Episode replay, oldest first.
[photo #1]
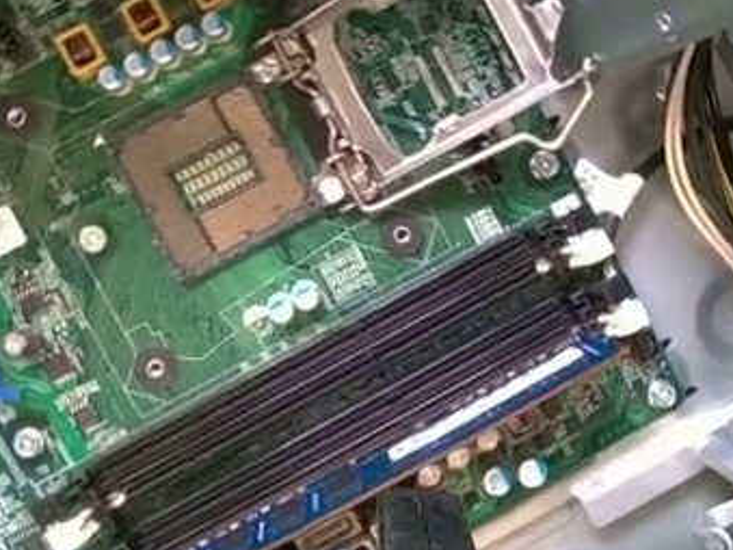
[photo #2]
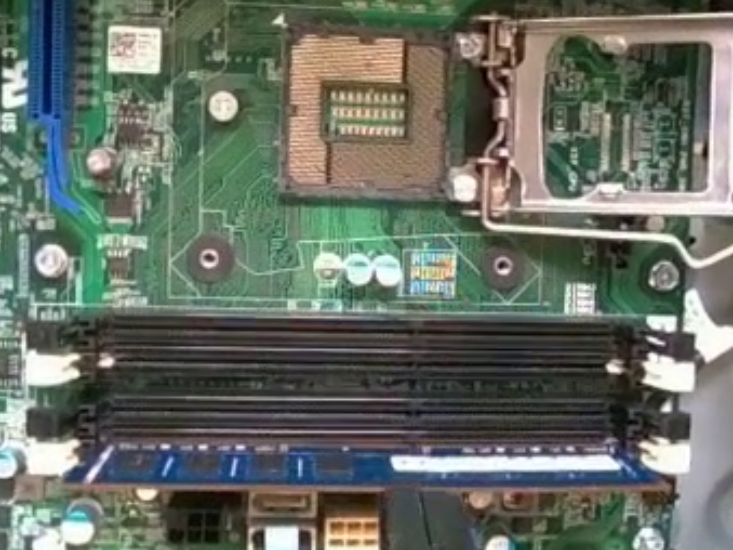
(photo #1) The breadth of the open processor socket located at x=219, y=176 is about thirty-nine millimetres.
